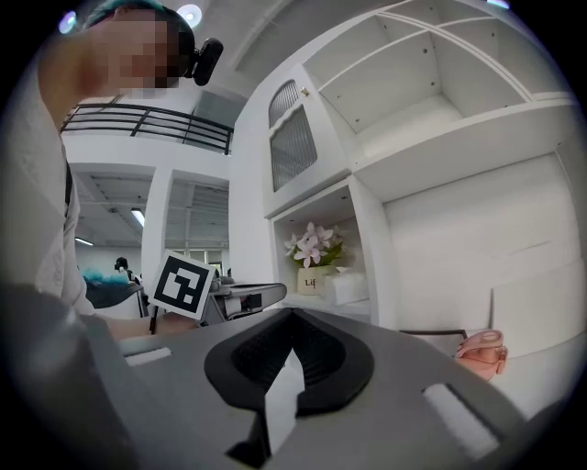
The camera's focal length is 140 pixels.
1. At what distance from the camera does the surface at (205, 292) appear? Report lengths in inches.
Depth: 5.3 in.
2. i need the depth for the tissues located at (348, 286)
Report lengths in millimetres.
It's roughly 256 mm from the lens.
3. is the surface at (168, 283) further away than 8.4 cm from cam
Yes
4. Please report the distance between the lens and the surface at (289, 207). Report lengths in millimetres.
374 mm, roughly.
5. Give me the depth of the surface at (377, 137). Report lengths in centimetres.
It's roughly 40.7 cm from the lens.
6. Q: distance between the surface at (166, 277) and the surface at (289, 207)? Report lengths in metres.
I get 0.313 m.
